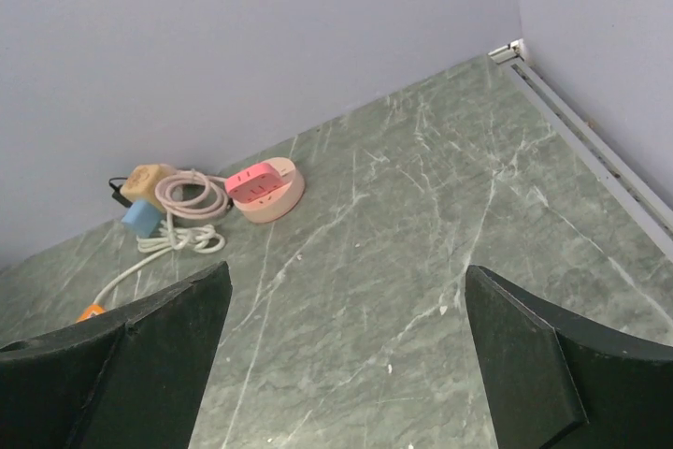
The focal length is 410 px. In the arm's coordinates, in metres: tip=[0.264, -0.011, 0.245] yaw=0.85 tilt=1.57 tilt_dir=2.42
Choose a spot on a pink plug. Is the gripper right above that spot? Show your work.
Pink plug: at (252, 182)
Where the gripper would land: (468, 430)
Error right in the picture ~ -0.214 m
Error up in the picture ~ 0.292 m
Picture right, in the arm's axes = (cos(yaw), sin(yaw)) = (cos(0.85), sin(0.85)) = (0.660, 0.751)
Picture up, in the arm's axes = (-sin(yaw), cos(yaw)) = (-0.751, 0.660)
Move = error right * picture right + error up * picture up = -0.214 * (0.660, 0.751) + 0.292 * (-0.751, 0.660) = (-0.361, 0.032) m
Target = tip + move = (0.264, -0.011) + (-0.361, 0.032) = (-0.097, 0.021) m
Distance to move = sqrt((-0.361)**2 + 0.032**2) = 0.362 m
Lined up (within 0.02 m)? 0.362 >= 0.02, so no
